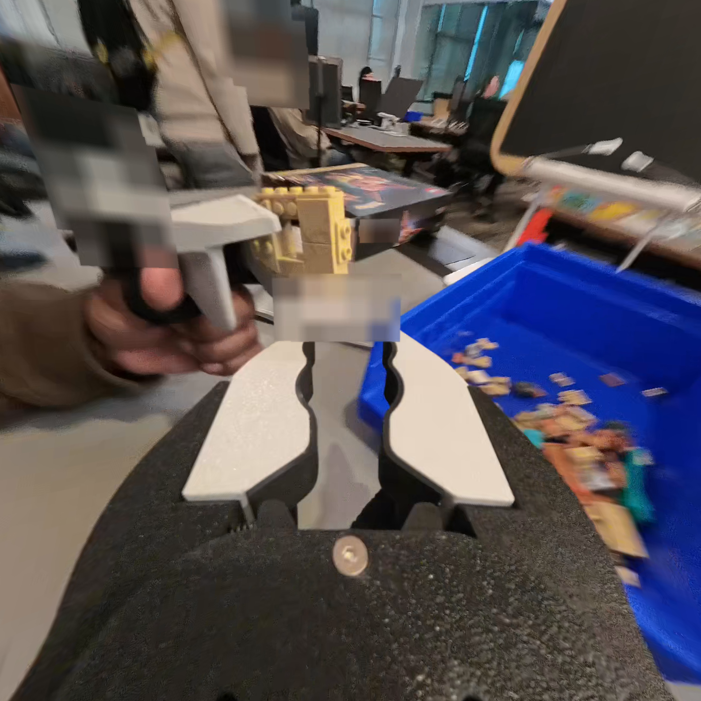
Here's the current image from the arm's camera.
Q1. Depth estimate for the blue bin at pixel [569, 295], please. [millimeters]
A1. 339 mm

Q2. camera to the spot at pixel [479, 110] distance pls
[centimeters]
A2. 296.4 cm

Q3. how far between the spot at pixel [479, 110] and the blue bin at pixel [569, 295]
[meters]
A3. 3.678 m

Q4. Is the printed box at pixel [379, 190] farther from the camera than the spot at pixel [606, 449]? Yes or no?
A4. Yes

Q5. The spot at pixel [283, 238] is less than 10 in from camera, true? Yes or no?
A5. Yes

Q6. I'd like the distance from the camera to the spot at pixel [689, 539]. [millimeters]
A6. 169 mm

